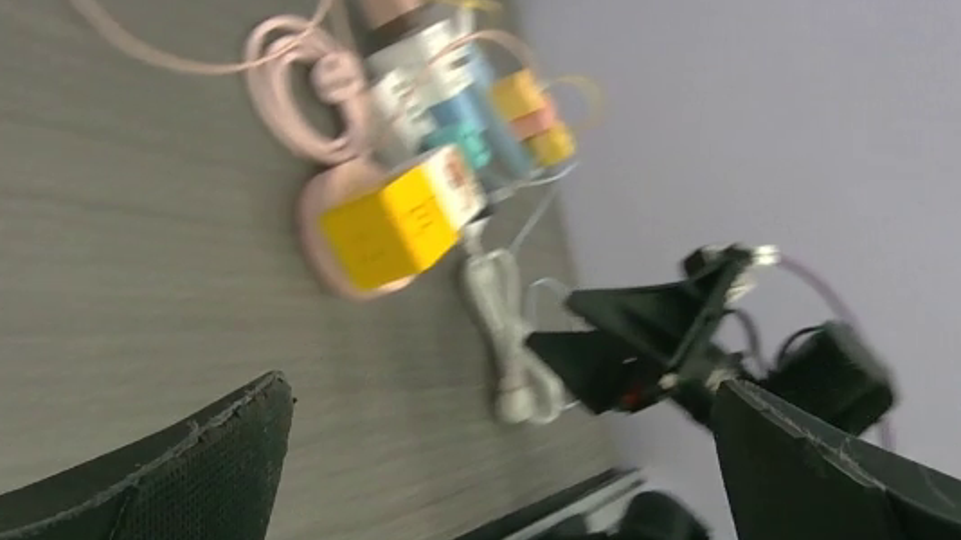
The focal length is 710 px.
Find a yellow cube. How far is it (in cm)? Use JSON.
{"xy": [515, 94], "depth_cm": 73.6}
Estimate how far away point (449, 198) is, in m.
0.500
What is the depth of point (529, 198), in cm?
84.5
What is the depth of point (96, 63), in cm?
37.9
